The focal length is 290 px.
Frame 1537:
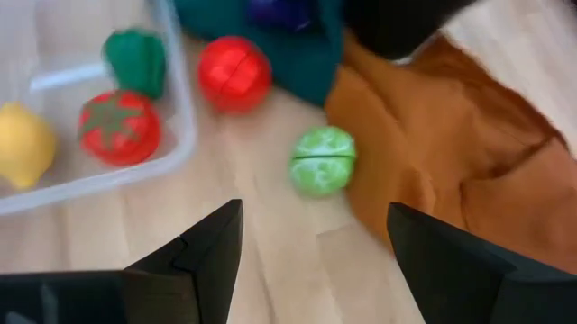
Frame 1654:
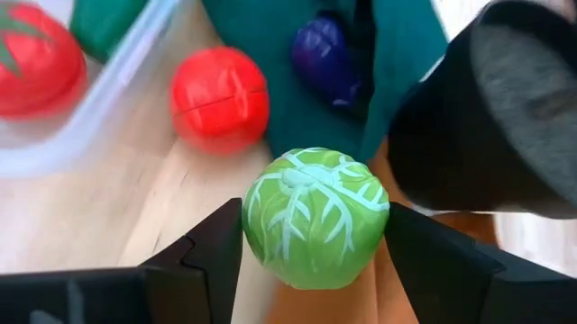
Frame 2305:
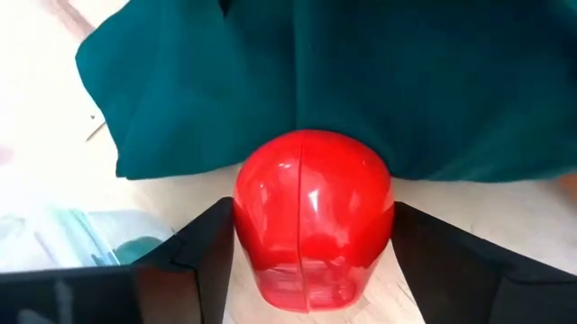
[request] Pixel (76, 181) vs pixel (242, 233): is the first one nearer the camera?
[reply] no
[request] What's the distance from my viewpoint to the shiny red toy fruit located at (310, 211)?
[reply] 3 inches
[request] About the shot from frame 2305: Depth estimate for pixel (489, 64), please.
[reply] 3 inches
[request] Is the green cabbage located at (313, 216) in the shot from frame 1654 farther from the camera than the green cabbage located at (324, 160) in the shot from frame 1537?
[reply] no
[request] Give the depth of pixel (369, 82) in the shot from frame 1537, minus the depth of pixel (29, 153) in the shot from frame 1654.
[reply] 5 inches
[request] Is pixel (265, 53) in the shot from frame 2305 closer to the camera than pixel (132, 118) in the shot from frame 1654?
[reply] yes
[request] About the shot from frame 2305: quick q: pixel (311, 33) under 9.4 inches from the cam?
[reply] yes
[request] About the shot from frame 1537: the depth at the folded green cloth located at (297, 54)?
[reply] 9 inches
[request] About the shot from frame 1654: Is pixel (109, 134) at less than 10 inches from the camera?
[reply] yes
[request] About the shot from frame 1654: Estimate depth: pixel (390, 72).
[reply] 7 inches
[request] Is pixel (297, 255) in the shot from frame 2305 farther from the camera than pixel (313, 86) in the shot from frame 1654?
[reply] no
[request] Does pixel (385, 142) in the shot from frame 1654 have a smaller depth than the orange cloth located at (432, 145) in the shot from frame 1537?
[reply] yes
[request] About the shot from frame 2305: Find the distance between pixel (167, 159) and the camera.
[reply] 5 inches
